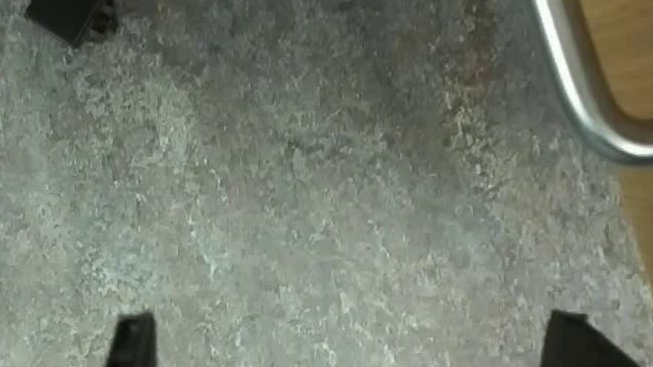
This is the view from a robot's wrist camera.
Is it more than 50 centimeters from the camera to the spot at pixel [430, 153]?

yes

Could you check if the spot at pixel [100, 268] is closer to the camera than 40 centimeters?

no

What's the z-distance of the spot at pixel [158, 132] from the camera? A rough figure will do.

88 centimeters

